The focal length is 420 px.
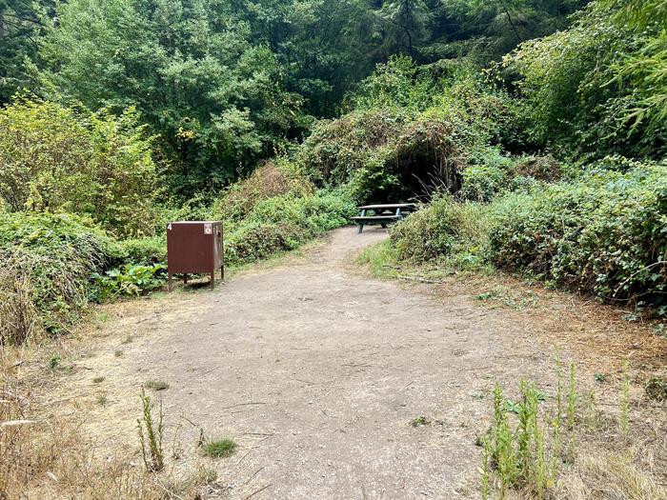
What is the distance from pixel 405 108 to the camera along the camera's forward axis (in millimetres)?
16672

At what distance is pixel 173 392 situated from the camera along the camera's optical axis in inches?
126

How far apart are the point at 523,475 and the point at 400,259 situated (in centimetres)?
612

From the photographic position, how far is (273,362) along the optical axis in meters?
3.72

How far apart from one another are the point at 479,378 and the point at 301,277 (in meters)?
4.82

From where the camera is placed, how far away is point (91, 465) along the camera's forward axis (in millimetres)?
2203

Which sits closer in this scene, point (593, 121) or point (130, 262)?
point (130, 262)

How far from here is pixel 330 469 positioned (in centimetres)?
217

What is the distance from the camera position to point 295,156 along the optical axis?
17016mm

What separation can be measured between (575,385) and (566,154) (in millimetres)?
11026

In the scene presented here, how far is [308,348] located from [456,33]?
21.2 metres

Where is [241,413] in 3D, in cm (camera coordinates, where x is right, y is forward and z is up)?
(-61, 281, -110)

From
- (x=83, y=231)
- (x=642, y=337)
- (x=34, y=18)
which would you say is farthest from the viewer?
(x=34, y=18)

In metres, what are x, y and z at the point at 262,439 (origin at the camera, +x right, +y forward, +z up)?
(-0.42, 2.48, -1.12)

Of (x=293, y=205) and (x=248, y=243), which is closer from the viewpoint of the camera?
(x=248, y=243)

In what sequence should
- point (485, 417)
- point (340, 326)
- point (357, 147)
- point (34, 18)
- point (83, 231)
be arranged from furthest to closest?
point (34, 18), point (357, 147), point (83, 231), point (340, 326), point (485, 417)

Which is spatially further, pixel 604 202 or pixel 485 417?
pixel 604 202

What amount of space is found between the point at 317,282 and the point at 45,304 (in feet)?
12.5

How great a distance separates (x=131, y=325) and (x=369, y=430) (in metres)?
3.82

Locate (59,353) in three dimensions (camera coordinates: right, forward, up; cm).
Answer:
(-269, 413, -102)

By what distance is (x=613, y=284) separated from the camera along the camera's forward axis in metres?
4.58

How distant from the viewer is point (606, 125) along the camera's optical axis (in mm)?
11148

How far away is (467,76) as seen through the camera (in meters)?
16.5
